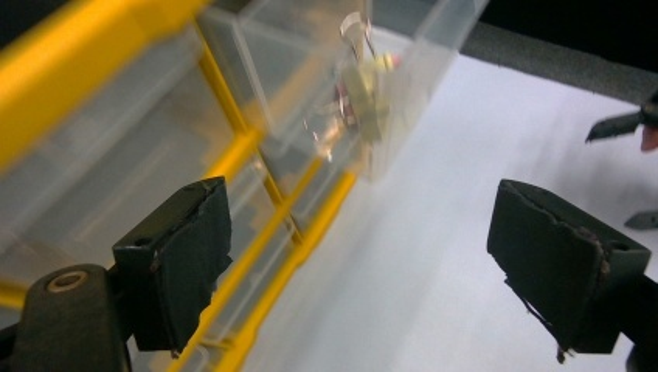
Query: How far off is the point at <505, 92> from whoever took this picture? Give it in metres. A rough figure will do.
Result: 0.47m, roughly.
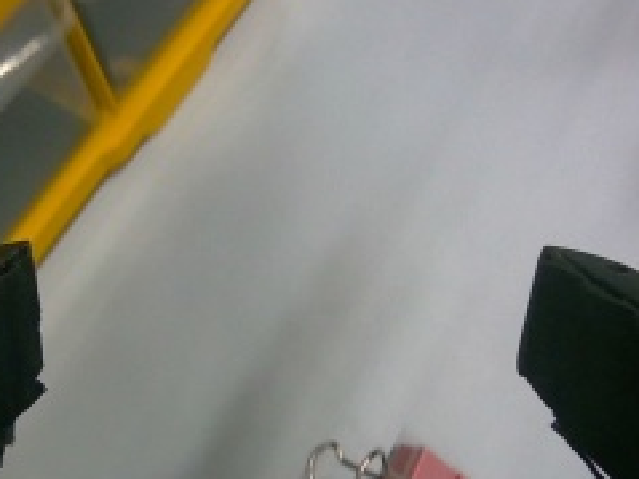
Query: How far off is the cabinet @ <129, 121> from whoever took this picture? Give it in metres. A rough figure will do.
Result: 0.26m, roughly.
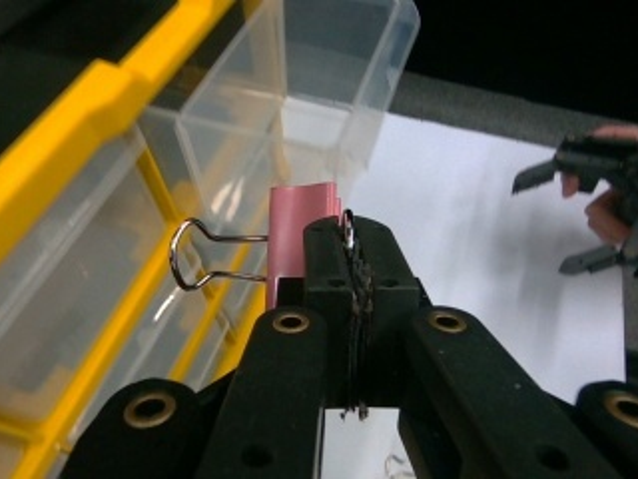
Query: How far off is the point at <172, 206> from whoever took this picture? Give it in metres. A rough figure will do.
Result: 0.23m, roughly.
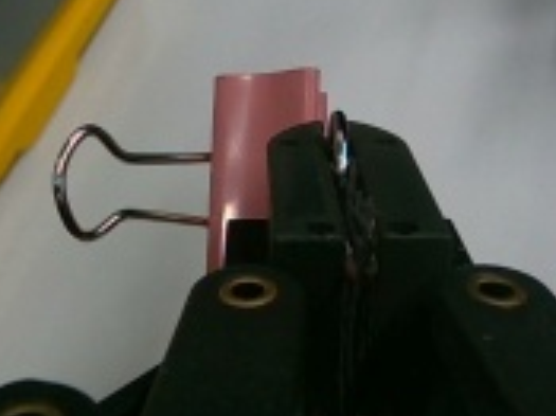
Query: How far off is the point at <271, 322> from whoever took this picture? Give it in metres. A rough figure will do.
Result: 0.07m, roughly.
